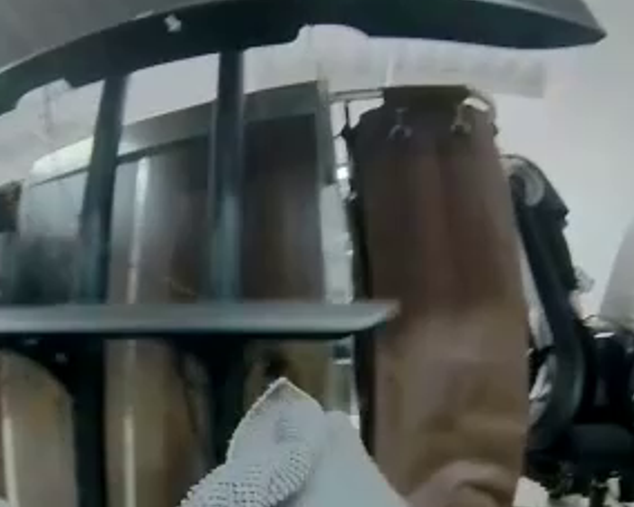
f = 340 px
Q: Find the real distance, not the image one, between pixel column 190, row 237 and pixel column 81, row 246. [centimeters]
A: 19.5 cm
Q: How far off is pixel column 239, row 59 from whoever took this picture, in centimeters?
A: 52.6 cm
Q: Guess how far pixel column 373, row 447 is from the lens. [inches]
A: 19.3 in
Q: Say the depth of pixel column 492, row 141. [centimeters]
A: 63.0 cm
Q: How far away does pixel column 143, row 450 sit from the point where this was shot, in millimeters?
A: 484 mm
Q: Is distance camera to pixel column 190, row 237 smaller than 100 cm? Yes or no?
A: yes
